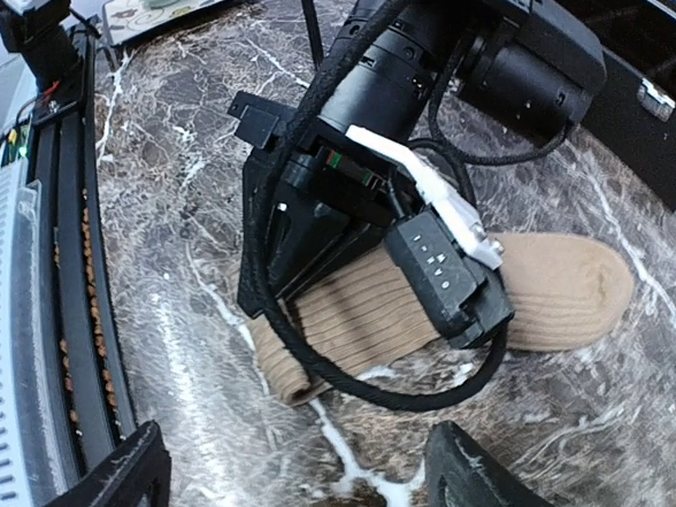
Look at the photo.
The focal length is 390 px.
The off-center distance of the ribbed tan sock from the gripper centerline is sixteen centimetres right.
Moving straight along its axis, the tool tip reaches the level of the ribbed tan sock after eleven centimetres.
